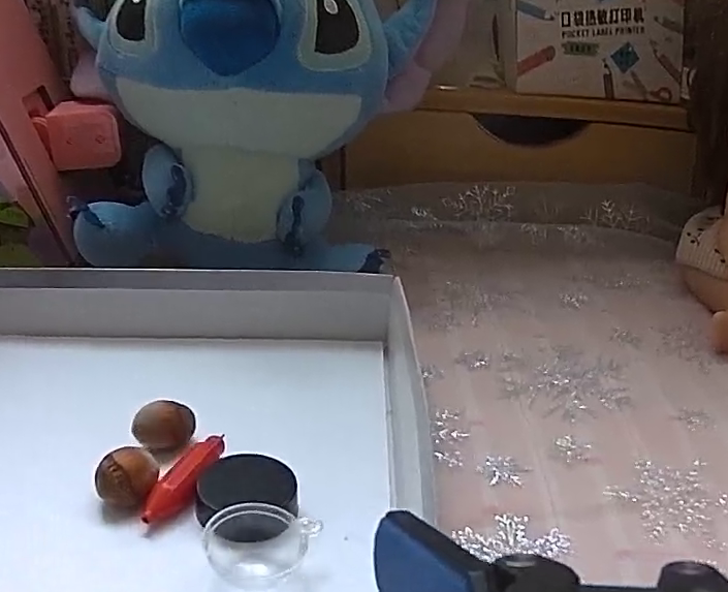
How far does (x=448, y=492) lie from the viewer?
0.858 feet

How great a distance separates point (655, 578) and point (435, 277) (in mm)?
218

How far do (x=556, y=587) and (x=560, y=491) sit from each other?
0.185 metres

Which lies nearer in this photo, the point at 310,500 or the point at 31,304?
the point at 310,500

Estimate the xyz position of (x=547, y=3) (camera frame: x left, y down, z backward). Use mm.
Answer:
(-120, -177, -445)

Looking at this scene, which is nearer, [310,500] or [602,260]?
[310,500]

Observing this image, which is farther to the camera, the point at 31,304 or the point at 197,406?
the point at 31,304

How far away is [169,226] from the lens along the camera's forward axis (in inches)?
14.63

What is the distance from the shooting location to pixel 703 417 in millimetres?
307

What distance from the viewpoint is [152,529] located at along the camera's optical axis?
0.232 metres

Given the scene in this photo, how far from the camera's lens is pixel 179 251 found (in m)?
0.370

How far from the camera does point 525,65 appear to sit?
1.506 feet

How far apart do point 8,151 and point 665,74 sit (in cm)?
39.8

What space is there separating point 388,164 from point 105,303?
20.5 centimetres

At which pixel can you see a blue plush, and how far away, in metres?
(243, 88), 0.343 metres

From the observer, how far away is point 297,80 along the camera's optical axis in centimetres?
34.8

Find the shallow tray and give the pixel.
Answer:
(403, 398)

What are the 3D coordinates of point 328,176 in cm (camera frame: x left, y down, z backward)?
(2.0, -7.3, -47.2)

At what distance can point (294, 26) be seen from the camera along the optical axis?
1.109ft
